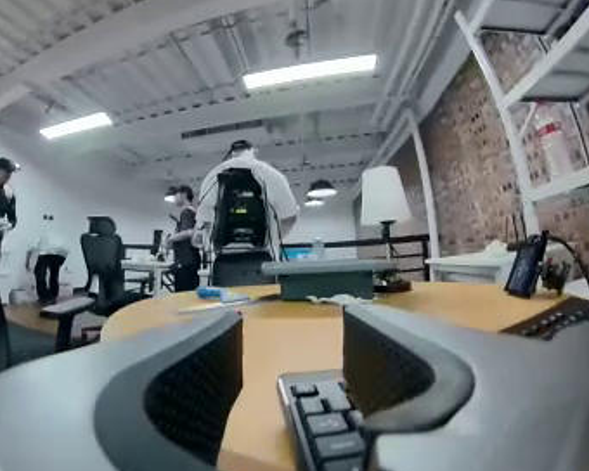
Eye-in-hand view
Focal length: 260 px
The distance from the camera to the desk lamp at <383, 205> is 0.863 metres.
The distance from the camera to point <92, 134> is 3.245 metres.
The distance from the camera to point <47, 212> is 2.879 metres.
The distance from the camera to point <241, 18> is 1.896 metres.
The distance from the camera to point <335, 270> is 0.708 metres.
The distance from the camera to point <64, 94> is 2.199 metres.
